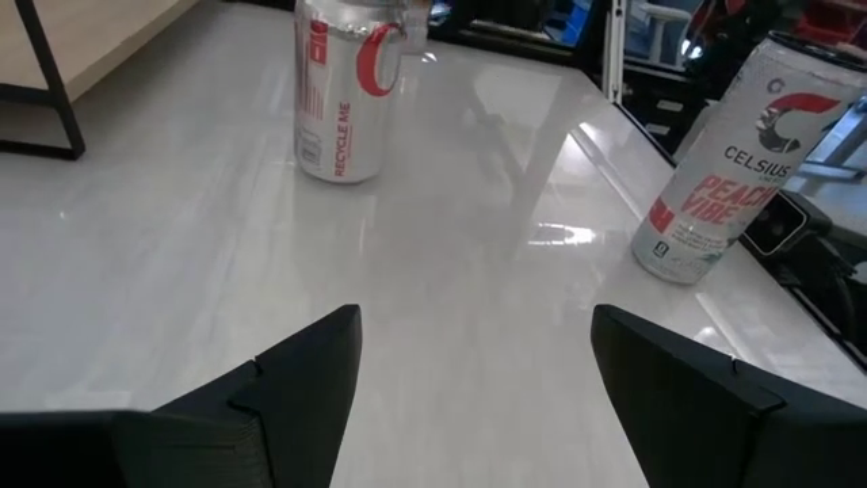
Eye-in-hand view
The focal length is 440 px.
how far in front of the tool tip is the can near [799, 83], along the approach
In the pointing direction, the distance still to close between the jaws and the can near [799, 83] is 139mm.
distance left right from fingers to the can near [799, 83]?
The side offset from the fingertips to the can near [799, 83] works out to 173mm to the right.
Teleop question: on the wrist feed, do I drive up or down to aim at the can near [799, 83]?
To face the can near [799, 83] head-on, the arm should shift in its camera frame up.
